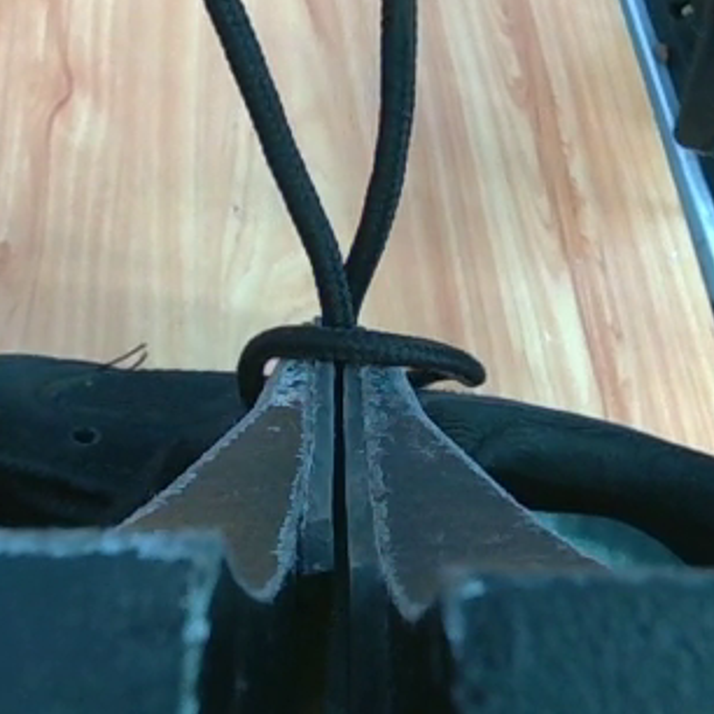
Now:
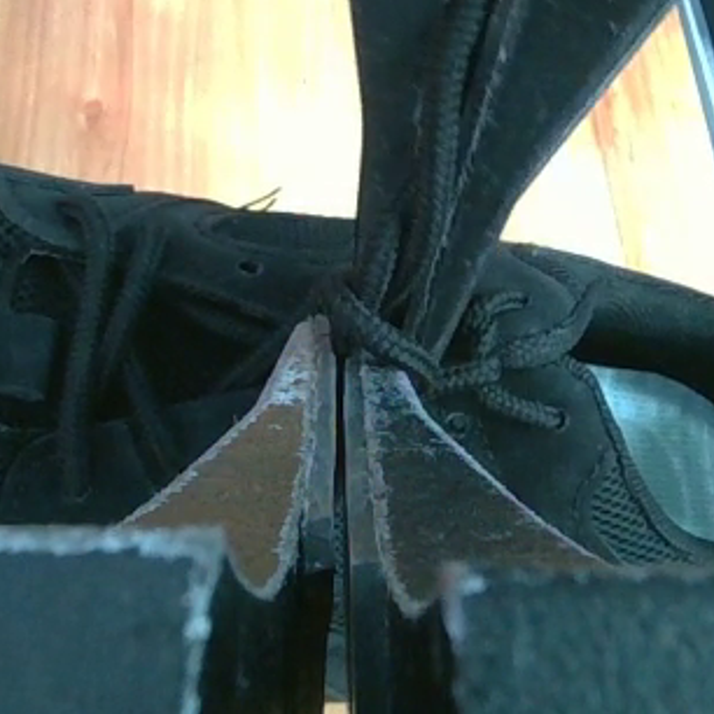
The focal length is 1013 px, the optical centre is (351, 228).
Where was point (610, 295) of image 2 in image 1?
[518, 442]
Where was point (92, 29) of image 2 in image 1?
[4, 169]
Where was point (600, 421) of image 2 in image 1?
hidden
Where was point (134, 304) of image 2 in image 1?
out of view
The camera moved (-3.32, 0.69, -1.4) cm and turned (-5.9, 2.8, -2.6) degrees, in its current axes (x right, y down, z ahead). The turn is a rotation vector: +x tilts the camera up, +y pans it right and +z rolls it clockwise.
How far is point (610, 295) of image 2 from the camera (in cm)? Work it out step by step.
Match in image 1: (518, 442)
Lens distortion: small
With the camera's turn undone = (518, 442) rotated by (5.9, -2.8, 2.6) degrees = (458, 340)
Disparity in x = 458 - 610 = -152 px
Pixels from centre = 458 - 351 = 107 px
Depth = (focal length * move right - pixels from centre * move ahead) / disparity = (1013 * (-3.32) - 107 * (-1.4)) / (-152) = (-3363.16 - (-149.8)) / (-152) = -3213.36 / (-152) = 21.1 cm
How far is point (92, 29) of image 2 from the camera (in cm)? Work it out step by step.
Match in image 1: (4, 169)
Lens distortion: small
With the camera's turn undone = (4, 169) rotated by (5.9, -2.8, 2.6) degrees = (-51, 44)
Disparity in x = -51 - 92 = -143 px
Pixels from centre = -51 - 351 = -402 px
Depth = (focal length * move right - pixels from centre * move ahead) / disparity = (1013 * (-3.32) - (-402) * (-1.4)) / (-143) = (-3363.16 - 562.8) / (-143) = -3925.96 / (-143) = 27.5 cm
